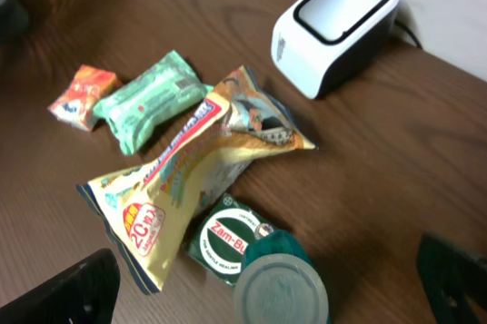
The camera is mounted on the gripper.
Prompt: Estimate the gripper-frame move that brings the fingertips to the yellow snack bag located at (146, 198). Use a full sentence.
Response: Using the gripper's own axes, the move from the fingertips to the yellow snack bag located at (146, 198) is 82 mm to the left, 44 mm down and 111 mm forward.

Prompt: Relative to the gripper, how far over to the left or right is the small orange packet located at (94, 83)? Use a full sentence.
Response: Centering the tool tip on the small orange packet located at (94, 83) calls for a sideways translation of 195 mm to the left.

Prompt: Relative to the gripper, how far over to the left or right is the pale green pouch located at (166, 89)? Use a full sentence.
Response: Centering the tool tip on the pale green pouch located at (166, 89) calls for a sideways translation of 103 mm to the left.

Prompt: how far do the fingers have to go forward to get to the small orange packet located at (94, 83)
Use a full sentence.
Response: Along the gripper's pointing direction, the small orange packet located at (94, 83) lies ahead of the fingertips by 277 mm.

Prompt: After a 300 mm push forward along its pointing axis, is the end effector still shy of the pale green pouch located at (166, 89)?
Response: No

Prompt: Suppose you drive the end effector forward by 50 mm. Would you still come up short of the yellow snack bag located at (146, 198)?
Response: Yes

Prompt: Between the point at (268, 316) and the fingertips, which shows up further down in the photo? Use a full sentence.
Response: In the photo, the point at (268, 316) appears further down.

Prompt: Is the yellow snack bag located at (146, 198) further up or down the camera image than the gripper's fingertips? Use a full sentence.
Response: In the camera image, the yellow snack bag located at (146, 198) appears further up.

